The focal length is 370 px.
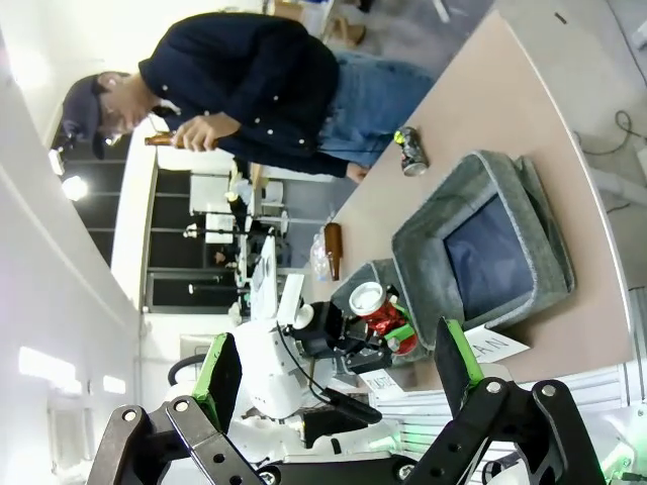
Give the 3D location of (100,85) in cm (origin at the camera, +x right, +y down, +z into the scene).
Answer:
(-59.9, -46.5, 82.4)

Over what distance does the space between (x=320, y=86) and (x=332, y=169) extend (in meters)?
0.325

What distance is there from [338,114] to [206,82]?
35.6 cm

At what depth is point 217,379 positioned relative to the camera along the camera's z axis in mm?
119

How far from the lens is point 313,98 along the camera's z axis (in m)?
0.891

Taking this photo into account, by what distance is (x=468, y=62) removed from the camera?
1.865 feet

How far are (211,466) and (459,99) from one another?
0.695m

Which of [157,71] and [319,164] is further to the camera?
[319,164]

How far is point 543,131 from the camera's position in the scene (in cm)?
42.8

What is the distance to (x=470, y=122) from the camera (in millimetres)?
591

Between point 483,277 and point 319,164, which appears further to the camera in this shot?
point 319,164

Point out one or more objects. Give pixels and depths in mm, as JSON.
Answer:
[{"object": "small dark drink can", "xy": [409, 153], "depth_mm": 740}]

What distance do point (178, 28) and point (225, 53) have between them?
0.153m

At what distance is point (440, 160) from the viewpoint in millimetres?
700

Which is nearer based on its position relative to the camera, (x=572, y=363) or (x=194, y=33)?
(x=572, y=363)

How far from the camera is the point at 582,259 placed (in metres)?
0.370

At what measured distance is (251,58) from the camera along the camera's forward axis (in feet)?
2.607

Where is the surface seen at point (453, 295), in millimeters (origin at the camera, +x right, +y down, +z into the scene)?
(238, 73, 615)
